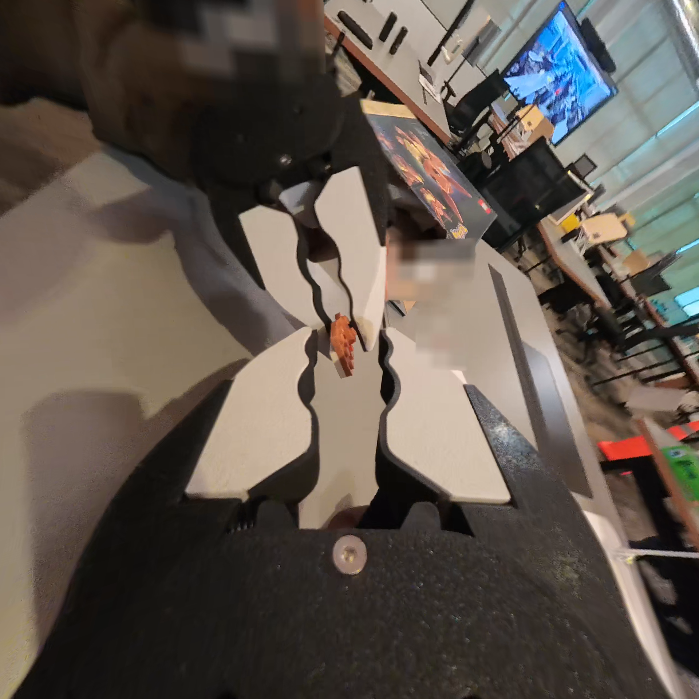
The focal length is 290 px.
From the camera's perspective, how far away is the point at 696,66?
4.32 meters

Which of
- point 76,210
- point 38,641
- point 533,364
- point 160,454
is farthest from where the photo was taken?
point 533,364

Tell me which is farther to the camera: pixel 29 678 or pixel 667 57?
pixel 667 57

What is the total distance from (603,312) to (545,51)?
400.5 cm

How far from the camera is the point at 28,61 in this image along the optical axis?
0.598 feet

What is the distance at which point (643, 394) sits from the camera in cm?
322.8

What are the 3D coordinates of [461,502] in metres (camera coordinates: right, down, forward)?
(0.024, 0.033, 0.062)

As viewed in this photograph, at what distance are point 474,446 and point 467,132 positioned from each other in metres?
4.95

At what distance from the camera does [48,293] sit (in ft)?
0.57

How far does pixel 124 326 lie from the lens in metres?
0.19

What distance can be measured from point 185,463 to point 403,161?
43.6 cm

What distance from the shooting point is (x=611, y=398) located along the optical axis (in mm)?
3549

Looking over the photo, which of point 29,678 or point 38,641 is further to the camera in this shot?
point 38,641

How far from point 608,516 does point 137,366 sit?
62.0 cm

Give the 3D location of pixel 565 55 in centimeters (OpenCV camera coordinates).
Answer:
(308.1, -419.4, 418.9)

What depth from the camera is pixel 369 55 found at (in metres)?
1.27

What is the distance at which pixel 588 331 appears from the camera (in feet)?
12.55
